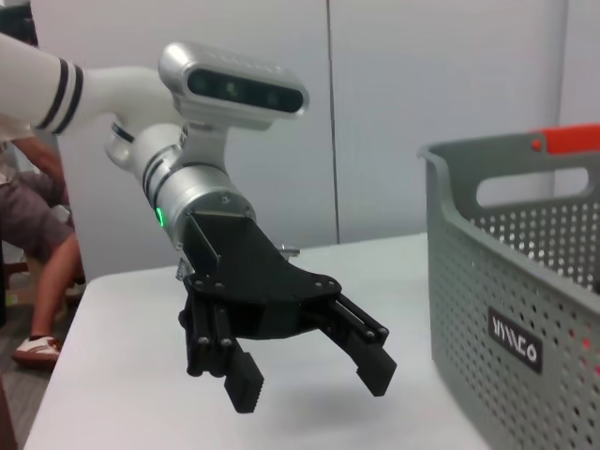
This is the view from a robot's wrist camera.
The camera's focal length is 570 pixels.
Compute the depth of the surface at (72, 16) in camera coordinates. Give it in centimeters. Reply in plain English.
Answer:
That's 73.1cm.
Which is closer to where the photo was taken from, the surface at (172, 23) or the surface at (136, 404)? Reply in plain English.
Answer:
It's the surface at (136, 404).
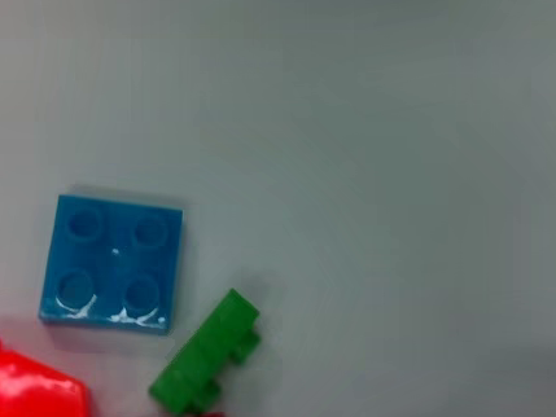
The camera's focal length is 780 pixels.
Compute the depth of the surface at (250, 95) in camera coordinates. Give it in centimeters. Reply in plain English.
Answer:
That's 22.4cm.
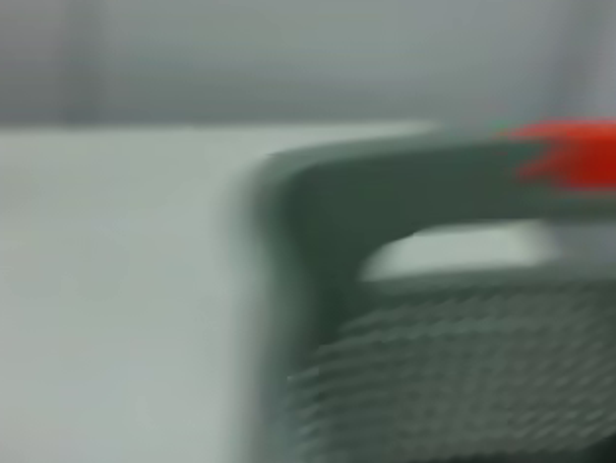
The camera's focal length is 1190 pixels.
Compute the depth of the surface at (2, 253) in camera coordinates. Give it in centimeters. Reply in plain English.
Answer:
That's 58.7cm.
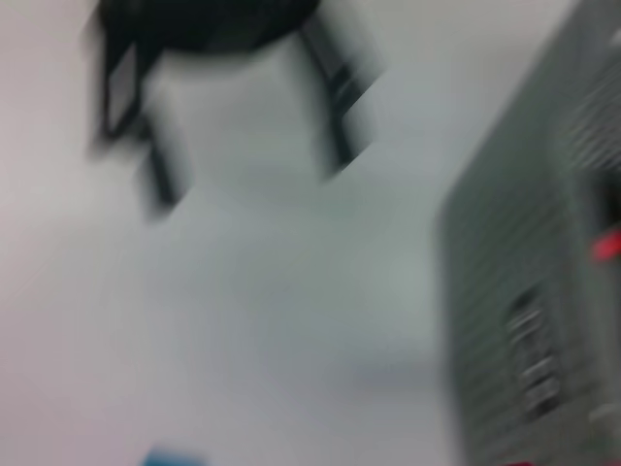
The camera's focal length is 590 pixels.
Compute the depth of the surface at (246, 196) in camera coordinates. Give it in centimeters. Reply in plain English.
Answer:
That's 40.7cm.
